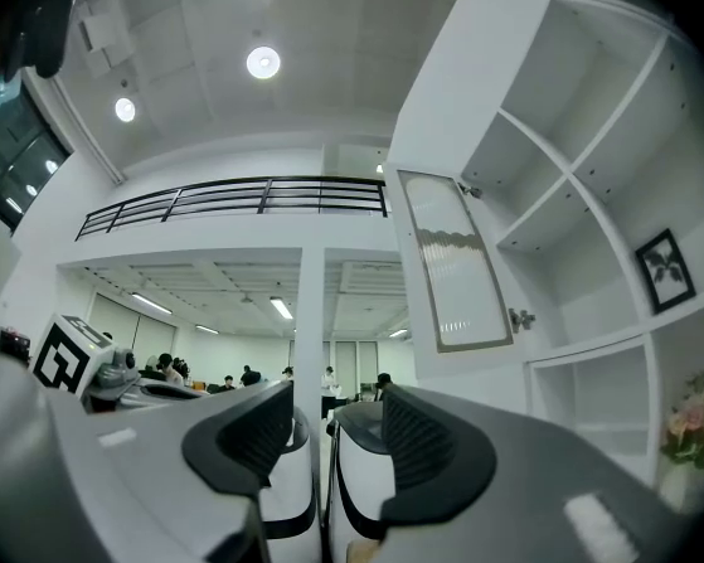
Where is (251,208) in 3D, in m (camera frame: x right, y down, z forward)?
(-1.221, -0.916, 2.077)

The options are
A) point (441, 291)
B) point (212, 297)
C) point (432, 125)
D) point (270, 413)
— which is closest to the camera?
point (270, 413)

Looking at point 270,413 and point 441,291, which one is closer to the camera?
point 270,413

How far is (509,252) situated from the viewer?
473 mm

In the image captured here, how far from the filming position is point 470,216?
51.7cm

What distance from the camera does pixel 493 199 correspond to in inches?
22.83

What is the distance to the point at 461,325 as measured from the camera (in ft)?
1.200

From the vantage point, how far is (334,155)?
322.9cm

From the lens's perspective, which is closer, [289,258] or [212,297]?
[289,258]

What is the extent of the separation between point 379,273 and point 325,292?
922mm

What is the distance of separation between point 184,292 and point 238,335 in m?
2.958

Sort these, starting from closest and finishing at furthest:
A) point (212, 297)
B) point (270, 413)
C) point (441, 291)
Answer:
point (270, 413)
point (441, 291)
point (212, 297)

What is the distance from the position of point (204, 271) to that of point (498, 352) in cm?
302.8

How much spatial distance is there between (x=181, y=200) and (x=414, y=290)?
323.5 cm

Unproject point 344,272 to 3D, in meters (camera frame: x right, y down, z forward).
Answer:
(-0.092, -0.111, 2.355)

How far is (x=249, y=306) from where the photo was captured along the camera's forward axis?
3494 mm

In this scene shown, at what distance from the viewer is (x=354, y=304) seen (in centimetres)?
352.6

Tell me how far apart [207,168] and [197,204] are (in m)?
1.272

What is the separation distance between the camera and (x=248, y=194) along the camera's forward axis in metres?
2.178

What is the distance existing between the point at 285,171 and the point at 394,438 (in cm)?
344.1

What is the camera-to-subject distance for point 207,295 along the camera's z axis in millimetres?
3004

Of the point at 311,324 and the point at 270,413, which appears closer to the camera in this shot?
the point at 270,413

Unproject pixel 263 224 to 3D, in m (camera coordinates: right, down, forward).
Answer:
(-0.876, -0.580, 1.755)
